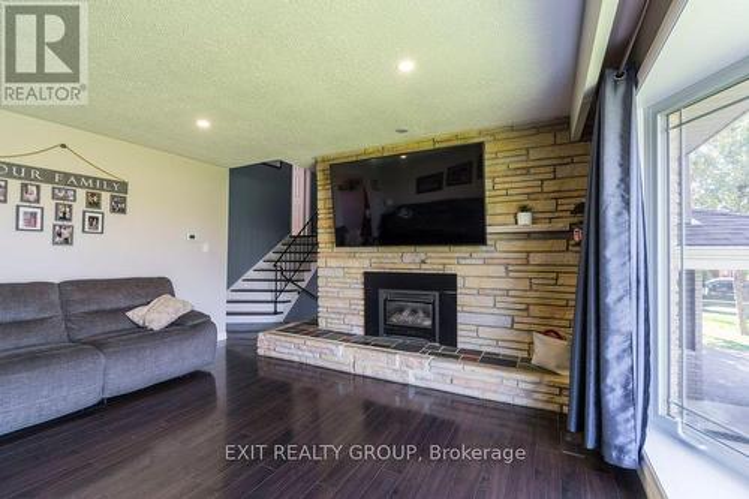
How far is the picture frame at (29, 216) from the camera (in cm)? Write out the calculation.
Edge pixels: (15, 217), (43, 217)
Physical span: about 24.5 cm
Span in the image = 43 - 15 = 28 px
Focal length: about 340 px
Distance = focal length * physical span / span in the image = 340 * 24.5 / 28 = 297.5 cm
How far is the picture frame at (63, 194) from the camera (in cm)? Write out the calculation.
Edge pixels: (51, 193), (76, 195)
Physical span: about 23.5 cm
Span in the image = sqrt((76 - 51)^2 + (195 - 193)^2) = 25 px
Distance = focal length * physical span / span in the image = 340 * 23.5 / 25 = 319.6 cm
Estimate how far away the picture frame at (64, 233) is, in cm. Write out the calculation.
Edge pixels: (62, 223), (62, 246)
Physical span: about 21.0 cm
Span in the image = 246 - 223 = 23 px
Distance = focal length * physical span / span in the image = 340 * 21.0 / 23 = 310.4 cm
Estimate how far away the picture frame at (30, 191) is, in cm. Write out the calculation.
Edge pixels: (30, 182), (30, 203)
Physical span: about 18.6 cm
Span in the image = 203 - 182 = 21 px
Distance = focal length * physical span / span in the image = 340 * 18.6 / 21 = 301.1 cm
